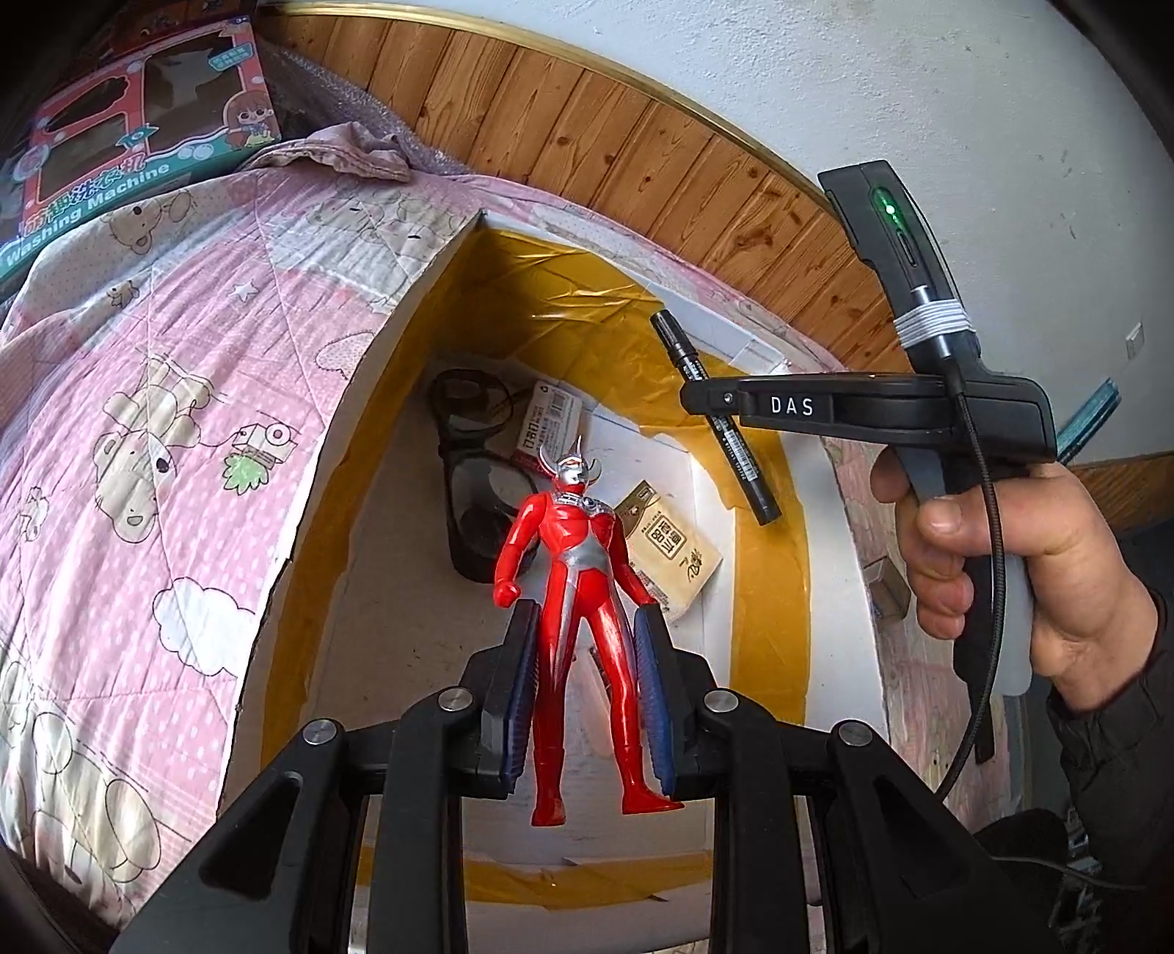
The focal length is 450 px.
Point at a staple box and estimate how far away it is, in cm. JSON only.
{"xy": [547, 426], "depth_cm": 29.3}
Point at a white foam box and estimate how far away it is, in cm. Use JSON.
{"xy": [382, 353], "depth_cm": 14.9}
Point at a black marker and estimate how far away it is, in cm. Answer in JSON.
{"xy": [716, 419], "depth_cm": 22.5}
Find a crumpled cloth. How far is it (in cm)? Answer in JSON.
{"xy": [345, 147], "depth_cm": 33.1}
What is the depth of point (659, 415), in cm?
33.7
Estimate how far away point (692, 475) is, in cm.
35.4
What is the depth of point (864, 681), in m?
0.159
